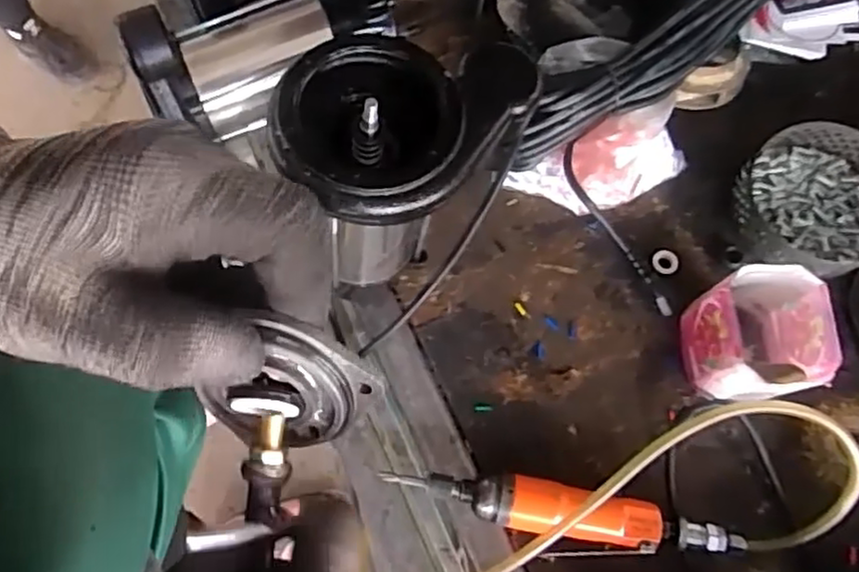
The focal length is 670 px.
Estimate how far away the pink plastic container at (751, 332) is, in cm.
54.4
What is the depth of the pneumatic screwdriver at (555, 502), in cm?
53.5
